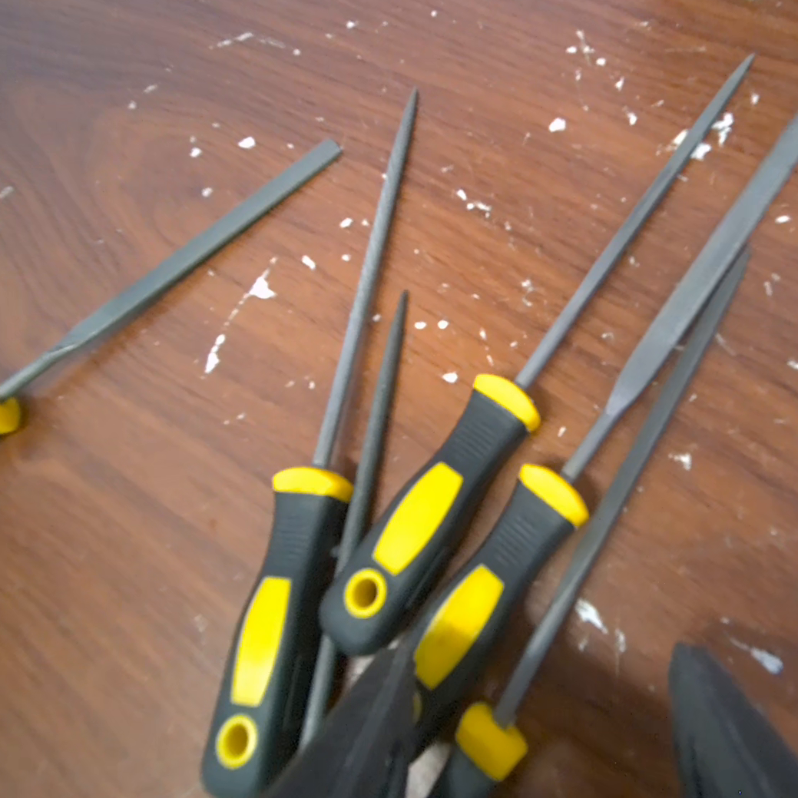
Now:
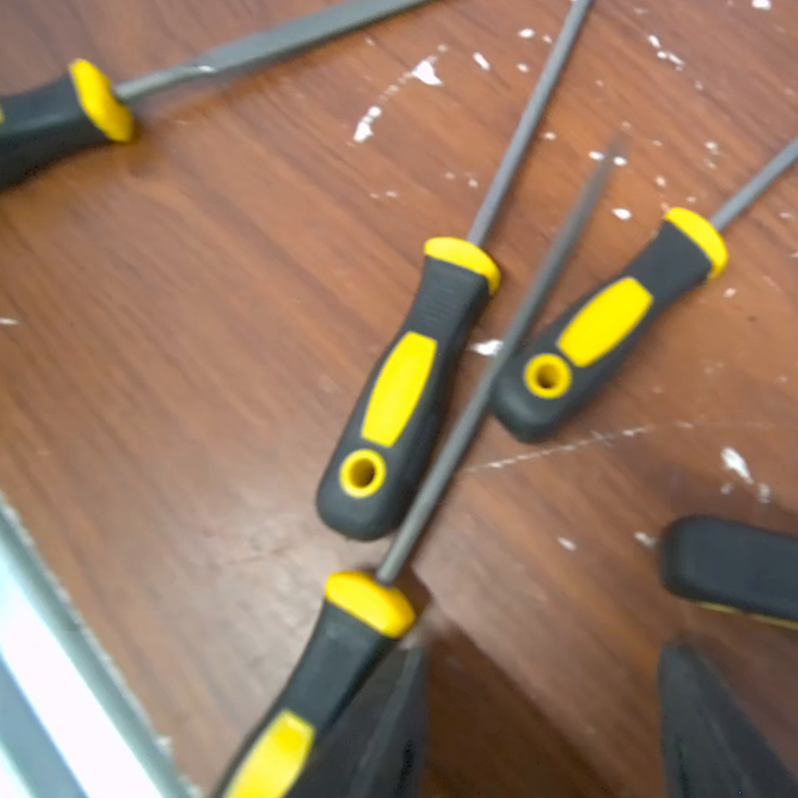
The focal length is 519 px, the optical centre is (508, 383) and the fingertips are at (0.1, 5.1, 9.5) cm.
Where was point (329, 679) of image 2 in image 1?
out of view
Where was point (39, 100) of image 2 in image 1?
out of view
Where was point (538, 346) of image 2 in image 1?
[358, 563]
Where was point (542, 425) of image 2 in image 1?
[370, 645]
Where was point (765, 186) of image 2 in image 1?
[576, 313]
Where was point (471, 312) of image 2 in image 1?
[325, 530]
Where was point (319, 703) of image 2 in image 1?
out of view
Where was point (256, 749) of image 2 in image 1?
out of view
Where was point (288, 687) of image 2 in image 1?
out of view
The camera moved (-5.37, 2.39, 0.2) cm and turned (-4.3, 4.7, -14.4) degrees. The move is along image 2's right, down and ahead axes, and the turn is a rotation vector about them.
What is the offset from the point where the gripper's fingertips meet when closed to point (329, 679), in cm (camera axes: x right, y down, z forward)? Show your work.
Same point in image 1: out of view, so can't triangulate
Depth ≈ 9.4 cm
Right of the camera ≈ -3.3 cm
Down from the camera ≈ 5.0 cm
From the fingertips = (right, down, depth) - fingertips = (-3.3, 5.0, 9.4) - (0.1, 5.1, 9.5) = (-3.4, -0.1, -0.1) cm
If I closed now, would that point be between the fingertips? maybe
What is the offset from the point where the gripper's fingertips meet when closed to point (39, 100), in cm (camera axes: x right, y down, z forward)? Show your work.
Same point in image 1: out of view, so can't triangulate
Depth ≈ 12.8 cm
Right of the camera ≈ -11.7 cm
Down from the camera ≈ -6.6 cm
From the fingertips = (right, down, depth) - fingertips = (-11.7, -6.6, 12.8) - (0.1, 5.1, 9.5) = (-11.8, -11.7, 3.3) cm
If I closed now, would that point be between the fingertips? no
